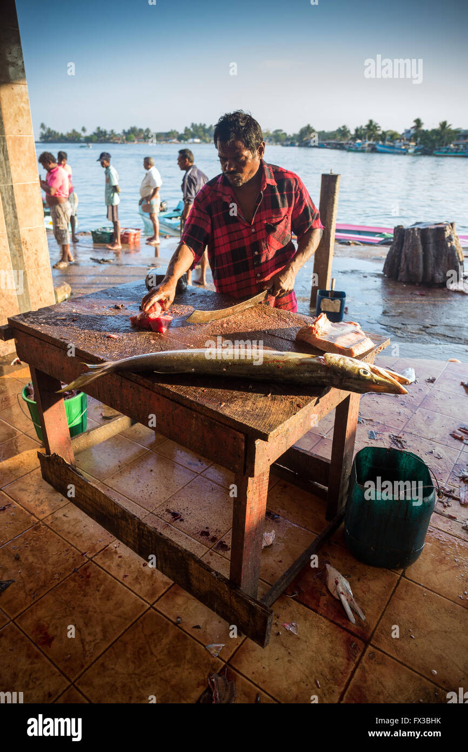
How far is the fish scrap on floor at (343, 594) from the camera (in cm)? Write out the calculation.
Endpoints: (325, 565), (364, 622)
Real size: about 39.8 cm
Size in pixels = sqrt((364 - 325)^2 + (622 - 565)^2) = 69 px
Focal length: about 430 px
Depth = focal length * real size / size in pixels = 430 * 39.8 / 69 = 248.0 cm
